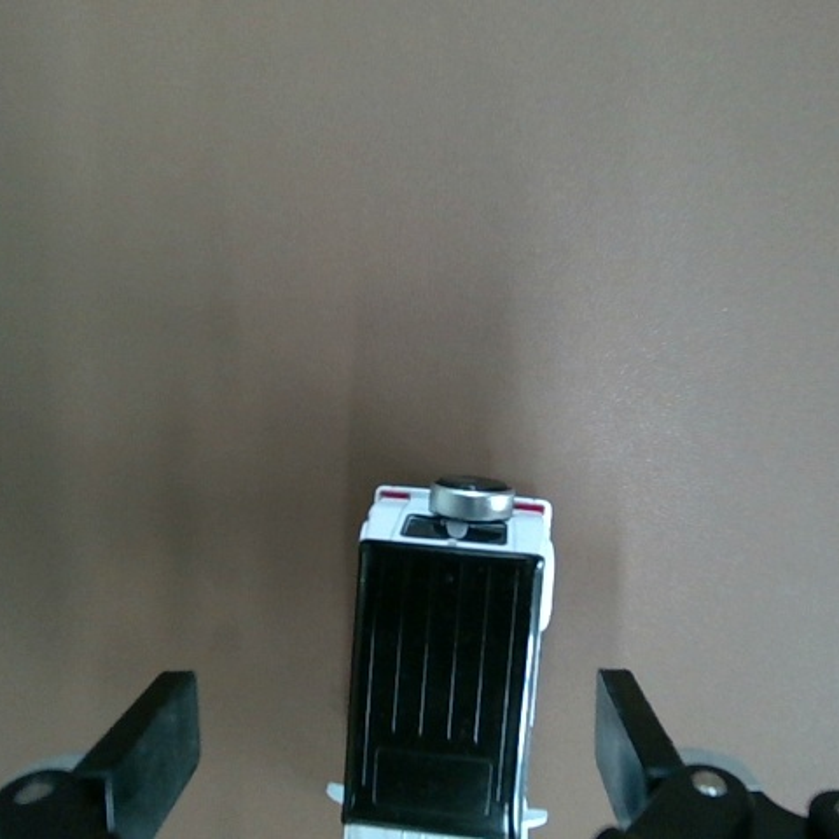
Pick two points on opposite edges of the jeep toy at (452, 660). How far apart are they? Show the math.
Actual size ≈ 4.2 cm
Opposite edges: (351, 655), (540, 665)
Size in pixels = √((540 − 351)² + (665 − 655)²) = 189 px
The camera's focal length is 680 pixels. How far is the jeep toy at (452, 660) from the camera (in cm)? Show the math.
Distance from the camera = focal length × actual size / size in pixels = 680 × 4.2 / 189 = 15.1 cm
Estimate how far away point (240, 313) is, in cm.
19.8
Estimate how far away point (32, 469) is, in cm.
20.7
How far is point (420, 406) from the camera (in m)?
0.196
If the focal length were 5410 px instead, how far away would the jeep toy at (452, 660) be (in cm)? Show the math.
Distance from the camera = focal length × actual size / size in pixels = 5410 × 4.2 / 189 = 120.2 cm
